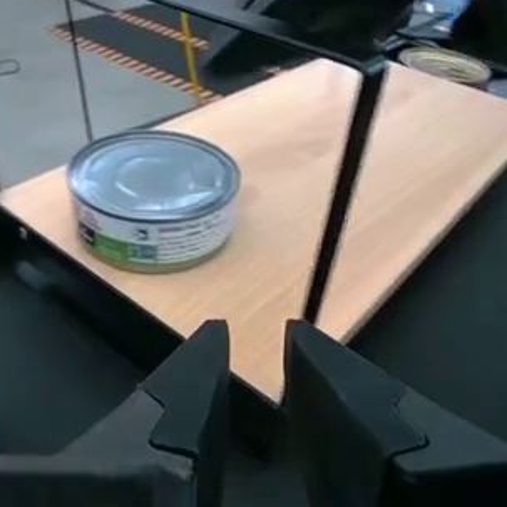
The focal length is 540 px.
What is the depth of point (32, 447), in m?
0.236
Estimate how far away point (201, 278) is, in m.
0.263
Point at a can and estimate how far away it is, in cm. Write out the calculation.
Position in the image: (153, 178)
Edge pixels: (74, 201), (235, 201)
Size in the image = 235 - 74 = 161 px
Actual size ≈ 7.7 cm
Depth = focal length × actual size / size in the image = 540 × 7.7 / 161 = 25.8 cm
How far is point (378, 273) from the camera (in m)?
0.278
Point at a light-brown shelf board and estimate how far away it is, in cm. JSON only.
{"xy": [450, 136], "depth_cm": 40.8}
